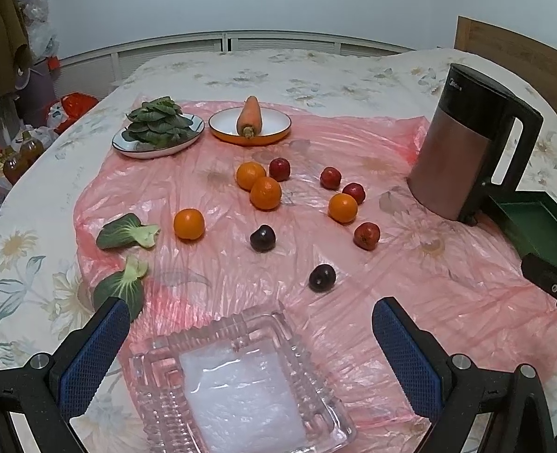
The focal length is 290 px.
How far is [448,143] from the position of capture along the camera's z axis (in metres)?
0.373

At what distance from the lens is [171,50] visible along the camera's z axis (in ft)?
5.300

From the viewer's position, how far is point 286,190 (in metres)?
0.423

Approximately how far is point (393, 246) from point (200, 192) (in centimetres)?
27.1

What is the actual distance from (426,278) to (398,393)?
14.9 cm

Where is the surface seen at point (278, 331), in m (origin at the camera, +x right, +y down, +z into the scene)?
(0.002, 0.096, 0.249)

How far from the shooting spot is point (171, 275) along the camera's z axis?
0.290 metres

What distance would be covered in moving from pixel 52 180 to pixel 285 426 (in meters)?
0.543

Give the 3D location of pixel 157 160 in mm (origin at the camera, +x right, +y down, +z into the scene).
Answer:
(-208, -114, 456)

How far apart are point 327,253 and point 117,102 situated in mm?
793

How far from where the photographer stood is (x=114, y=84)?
1.638m

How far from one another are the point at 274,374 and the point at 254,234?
0.161 meters

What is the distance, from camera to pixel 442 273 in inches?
12.23

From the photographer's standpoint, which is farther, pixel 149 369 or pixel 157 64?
pixel 157 64

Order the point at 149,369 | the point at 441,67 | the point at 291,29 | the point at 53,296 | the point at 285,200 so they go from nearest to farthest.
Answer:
the point at 149,369, the point at 53,296, the point at 285,200, the point at 441,67, the point at 291,29

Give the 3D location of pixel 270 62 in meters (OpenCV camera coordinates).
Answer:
(-0.022, -0.716, 1.109)

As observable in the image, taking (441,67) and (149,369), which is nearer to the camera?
(149,369)

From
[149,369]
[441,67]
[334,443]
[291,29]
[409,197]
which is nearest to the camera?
[334,443]

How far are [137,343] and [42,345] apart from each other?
0.114m

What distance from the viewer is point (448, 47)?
172.7cm

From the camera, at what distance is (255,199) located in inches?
15.18

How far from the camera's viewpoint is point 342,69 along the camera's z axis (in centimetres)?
110.3
